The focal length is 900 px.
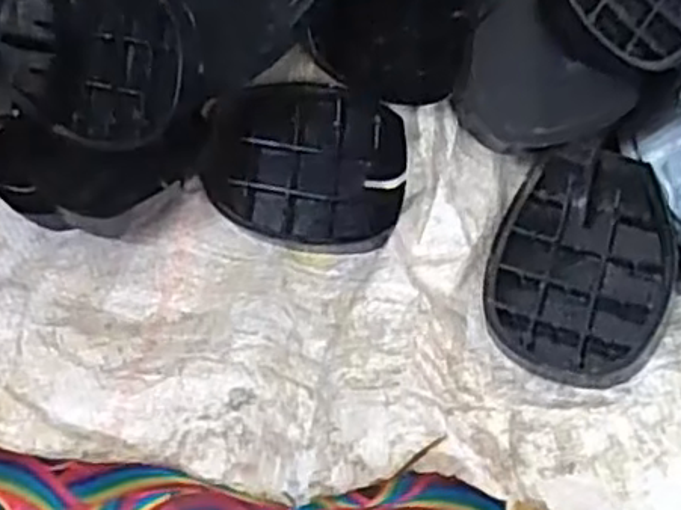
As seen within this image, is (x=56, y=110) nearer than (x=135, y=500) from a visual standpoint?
No

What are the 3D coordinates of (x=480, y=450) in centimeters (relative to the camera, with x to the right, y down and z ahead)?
(6.3, 8.7, 40.6)

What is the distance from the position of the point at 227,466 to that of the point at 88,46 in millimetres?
239

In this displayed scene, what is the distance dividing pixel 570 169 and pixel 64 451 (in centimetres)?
29.5

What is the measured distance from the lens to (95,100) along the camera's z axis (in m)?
0.478

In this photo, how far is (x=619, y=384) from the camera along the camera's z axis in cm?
43.2

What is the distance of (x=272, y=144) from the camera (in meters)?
0.502

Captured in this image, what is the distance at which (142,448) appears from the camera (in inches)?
15.90

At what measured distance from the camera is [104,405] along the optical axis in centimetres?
41.7

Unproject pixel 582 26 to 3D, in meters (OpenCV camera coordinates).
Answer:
(0.123, -0.116, 0.464)

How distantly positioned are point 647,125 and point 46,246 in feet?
1.076

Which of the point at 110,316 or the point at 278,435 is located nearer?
the point at 278,435

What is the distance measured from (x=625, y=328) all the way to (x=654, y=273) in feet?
0.112

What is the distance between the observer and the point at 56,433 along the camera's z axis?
40.4 cm

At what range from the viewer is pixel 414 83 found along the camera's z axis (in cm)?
46.5

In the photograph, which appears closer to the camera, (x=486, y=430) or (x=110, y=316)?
(x=486, y=430)

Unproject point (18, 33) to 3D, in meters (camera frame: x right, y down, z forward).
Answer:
(-0.173, -0.119, 0.478)

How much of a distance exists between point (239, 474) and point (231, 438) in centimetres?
1.7

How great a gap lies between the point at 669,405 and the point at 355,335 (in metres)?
0.149

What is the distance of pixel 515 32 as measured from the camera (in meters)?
0.487

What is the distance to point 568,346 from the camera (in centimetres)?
44.1
